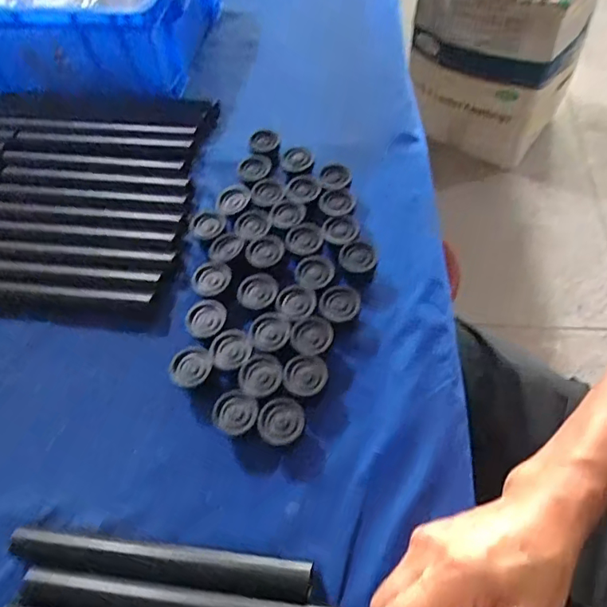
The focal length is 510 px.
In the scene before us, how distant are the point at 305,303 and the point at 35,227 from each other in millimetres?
305

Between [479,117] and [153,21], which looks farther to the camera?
[479,117]

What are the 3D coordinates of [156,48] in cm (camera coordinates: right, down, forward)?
(-16.5, -28.7, 57.3)

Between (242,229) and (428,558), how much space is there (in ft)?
1.068

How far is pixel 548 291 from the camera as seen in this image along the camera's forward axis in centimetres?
125.0

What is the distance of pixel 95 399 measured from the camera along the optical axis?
1.442 feet

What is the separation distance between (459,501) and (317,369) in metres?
0.145

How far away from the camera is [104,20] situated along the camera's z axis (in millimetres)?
546

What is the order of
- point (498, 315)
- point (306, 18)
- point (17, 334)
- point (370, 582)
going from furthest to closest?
point (498, 315) → point (306, 18) → point (17, 334) → point (370, 582)

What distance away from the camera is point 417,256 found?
484 millimetres

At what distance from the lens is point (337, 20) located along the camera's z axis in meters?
0.707

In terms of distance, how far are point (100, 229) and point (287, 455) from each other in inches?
11.87

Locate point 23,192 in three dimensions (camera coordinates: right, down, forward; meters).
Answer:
(-0.308, -0.122, 0.562)

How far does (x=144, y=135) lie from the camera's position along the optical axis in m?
0.585

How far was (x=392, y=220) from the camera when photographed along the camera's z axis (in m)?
0.509

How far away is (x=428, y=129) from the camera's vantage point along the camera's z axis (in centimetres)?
143.5

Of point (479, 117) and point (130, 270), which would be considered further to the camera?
point (479, 117)

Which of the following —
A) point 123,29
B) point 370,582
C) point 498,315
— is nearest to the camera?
point 370,582

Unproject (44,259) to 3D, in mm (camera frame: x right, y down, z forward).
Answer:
(-255, -43, 502)

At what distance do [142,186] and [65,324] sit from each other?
17.1 centimetres

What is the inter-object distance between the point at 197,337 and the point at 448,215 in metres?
0.989

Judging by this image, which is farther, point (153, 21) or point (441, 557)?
point (153, 21)

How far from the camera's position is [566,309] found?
1229mm
